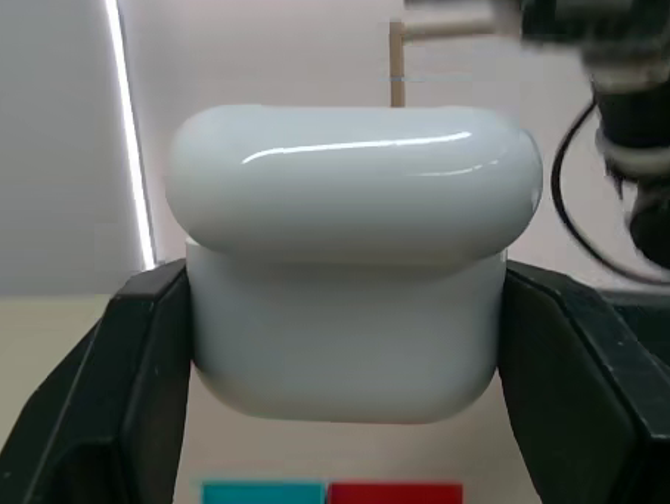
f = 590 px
### What margin of depth does the spot at x=651, y=185 have over the white case located at x=356, y=263? Tell me briefly.
23.1 cm farther.

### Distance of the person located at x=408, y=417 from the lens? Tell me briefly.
There isn't a person in this view.

